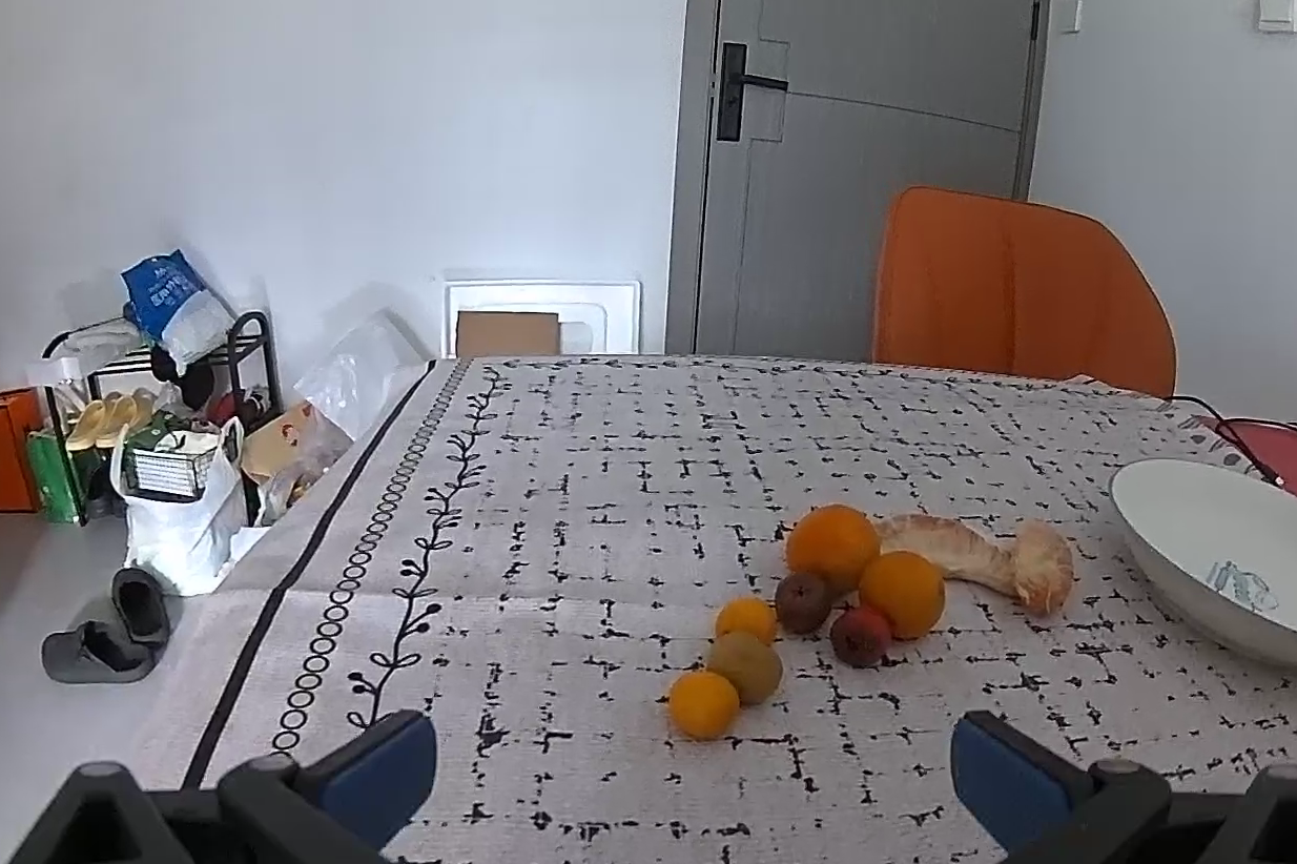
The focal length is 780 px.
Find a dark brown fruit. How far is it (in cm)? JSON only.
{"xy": [801, 595], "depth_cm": 33.0}
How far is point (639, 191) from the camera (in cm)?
167.4
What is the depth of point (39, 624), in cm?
130.5
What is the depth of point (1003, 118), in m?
1.637
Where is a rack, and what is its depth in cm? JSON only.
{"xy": [252, 334], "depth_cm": 166.8}
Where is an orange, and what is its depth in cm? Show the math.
Location: (901, 585)
Endpoints: (874, 560), (936, 623)
Size in the image = sqrt((936 - 874)^2 + (623 - 560)^2) = 88 px
True size ≈ 3.8 cm
Depth = focal length * true size / size in the image = 780 * 3.8 / 88 = 33.7 cm
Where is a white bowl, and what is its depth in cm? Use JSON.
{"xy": [1251, 562], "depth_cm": 40.1}
